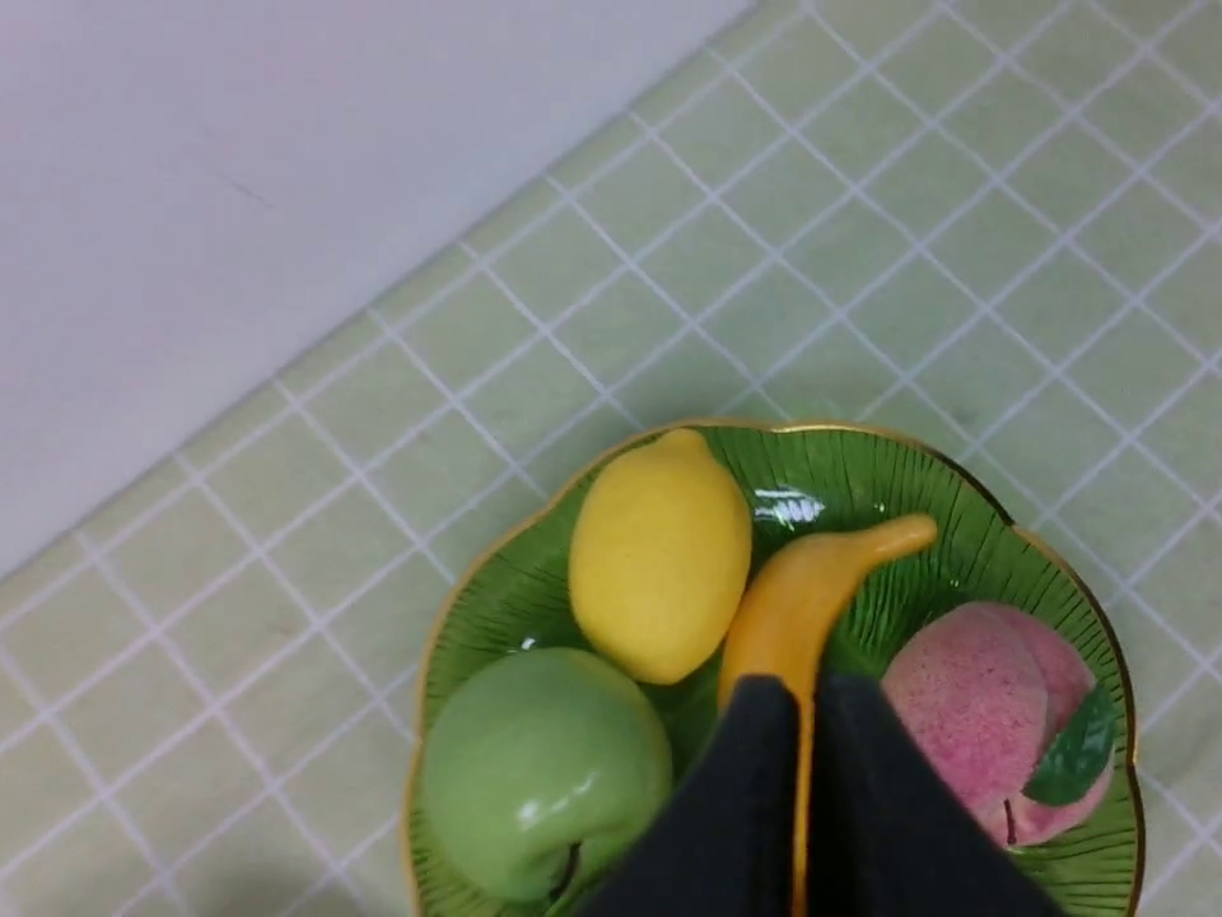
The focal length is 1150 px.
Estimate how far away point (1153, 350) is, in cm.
47.8
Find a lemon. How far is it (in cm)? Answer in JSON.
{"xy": [658, 553], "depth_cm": 36.8}
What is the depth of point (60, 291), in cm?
35.3
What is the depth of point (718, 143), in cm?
50.8
